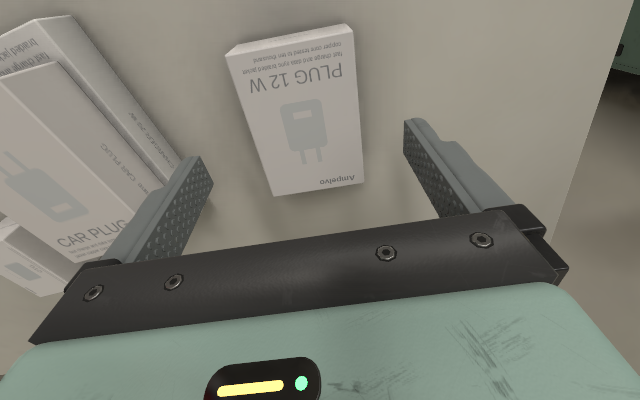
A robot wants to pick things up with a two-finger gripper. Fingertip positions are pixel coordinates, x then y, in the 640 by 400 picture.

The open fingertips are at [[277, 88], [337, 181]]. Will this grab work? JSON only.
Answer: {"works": false, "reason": "finger_hits_object"}

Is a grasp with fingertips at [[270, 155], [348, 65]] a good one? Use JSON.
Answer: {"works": false, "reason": "too_narrow"}

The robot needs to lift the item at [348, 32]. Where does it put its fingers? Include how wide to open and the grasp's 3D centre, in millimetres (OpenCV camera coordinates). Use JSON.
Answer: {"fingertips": [[245, 125], [367, 103]], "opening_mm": 90, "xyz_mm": [-10, -62, 194]}

